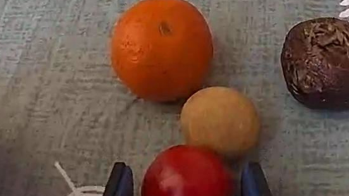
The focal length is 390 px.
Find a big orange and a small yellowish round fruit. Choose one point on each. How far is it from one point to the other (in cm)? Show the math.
Big orange: at (161, 49), depth ≈ 13.2 cm
Small yellowish round fruit: at (220, 122), depth ≈ 12.3 cm
Offset in the image plane ≈ 3.1 cm
Depth offset = 13.2 − 12.3 = 0.9 cm
Total distance = √(offset in the image plane² + depth offset²) = √(3.1² + 0.9²) = 3.2 cm
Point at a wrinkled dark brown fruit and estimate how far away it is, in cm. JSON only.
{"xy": [332, 65], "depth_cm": 12.9}
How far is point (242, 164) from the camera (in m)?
0.134
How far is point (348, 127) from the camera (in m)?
0.135
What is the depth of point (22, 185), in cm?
13.9
